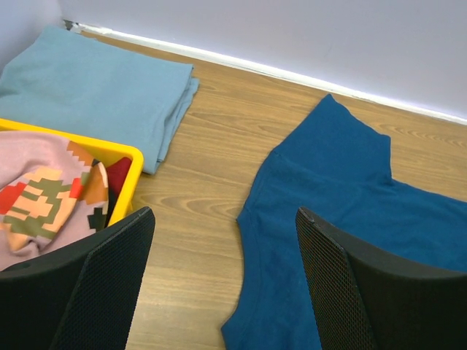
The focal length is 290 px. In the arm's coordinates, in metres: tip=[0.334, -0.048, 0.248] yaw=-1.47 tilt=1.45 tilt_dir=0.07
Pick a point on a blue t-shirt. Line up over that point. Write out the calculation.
Blue t-shirt: at (330, 169)
Going straight down, the gripper lands at: (187, 296)
Offset right in the image ≈ 0.220 m
Offset up in the image ≈ 0.209 m
Image right, in the arm's axes = (cos(yaw), sin(yaw)) = (cos(-1.47), sin(-1.47)) = (0.101, -0.995)
Image up, in the arm's axes = (-sin(yaw), cos(yaw)) = (0.995, 0.101)
Move = offset right × image right + offset up × image up = 0.220 × (0.101, -0.995) + 0.209 × (0.995, 0.101) = (0.230, -0.198) m
Goal = tip + move = (0.334, -0.048) + (0.230, -0.198) = (0.564, -0.246) m
Distance to move = √(0.230² + (-0.198)²) = 0.303 m
Lined up before the move (within 0.02 m)? 0.303 ≥ 0.02, so no
